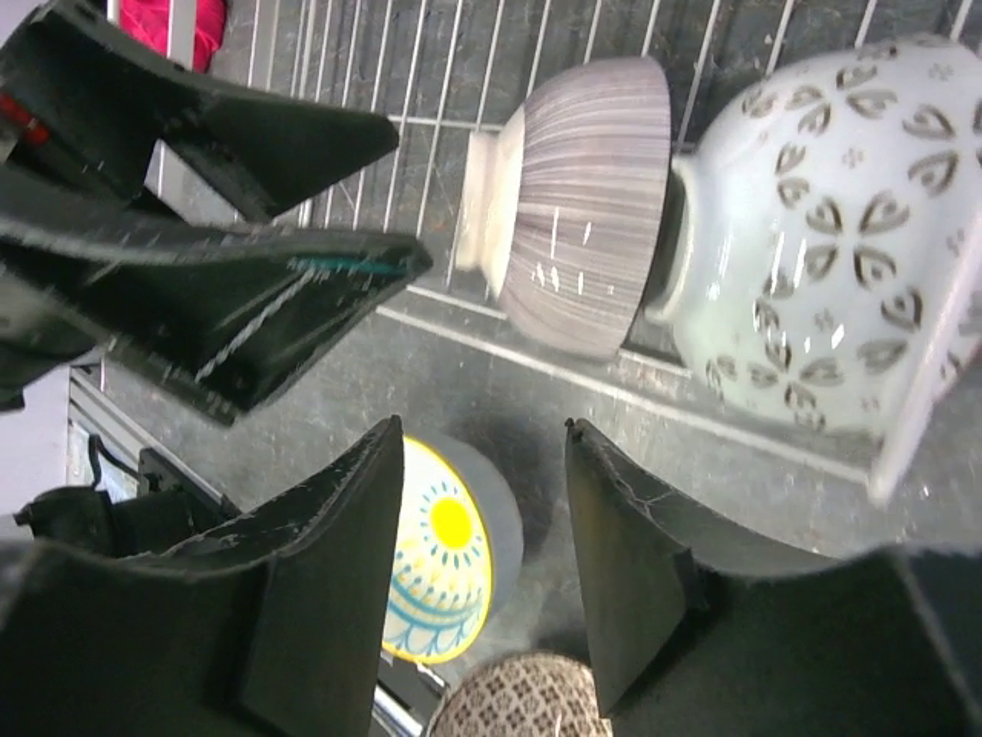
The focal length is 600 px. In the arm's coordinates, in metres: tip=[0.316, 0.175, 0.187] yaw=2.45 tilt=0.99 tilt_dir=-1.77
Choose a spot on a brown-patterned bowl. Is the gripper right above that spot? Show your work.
Brown-patterned bowl: at (563, 191)
Where the gripper would land: (697, 387)
Gap right in the image ≈ -0.001 m
Gap up in the image ≈ 0.069 m
Image right, in the arm's axes = (cos(yaw), sin(yaw)) = (cos(2.45), sin(2.45)) = (-0.770, 0.638)
Image up, in the arm's axes = (-sin(yaw), cos(yaw)) = (-0.638, -0.770)
Move = gap right × image right + gap up × image up = -0.001 × (-0.770, 0.638) + 0.069 × (-0.638, -0.770) = (-0.043, -0.054) m
New position = tip + move = (0.316, 0.175) + (-0.043, -0.054) = (0.273, 0.121) m
Length of the move = √((-0.043)² + (-0.054)²) = 0.069 m
Lined up (within 0.02 m)? 0.069 ≥ 0.02, so no
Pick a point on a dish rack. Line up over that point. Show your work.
Dish rack: at (448, 68)
Where the gripper would land: (697, 387)
Gap right in the image ≈ -0.149 m
Gap up in the image ≈ 0.187 m
Image right, in the arm's axes = (cos(yaw), sin(yaw)) = (cos(2.45), sin(2.45)) = (-0.770, 0.638)
Image up, in the arm's axes = (-sin(yaw), cos(yaw)) = (-0.638, -0.770)
Move = gap right × image right + gap up × image up = -0.149 × (-0.770, 0.638) + 0.187 × (-0.638, -0.770) = (-0.005, -0.239) m
New position = tip + move = (0.316, 0.175) + (-0.005, -0.239) = (0.311, -0.064) m
Length of the move = √((-0.005)² + (-0.239)²) = 0.239 m
Lined up before moving (within 0.02 m)? 0.239 ≥ 0.02, so no
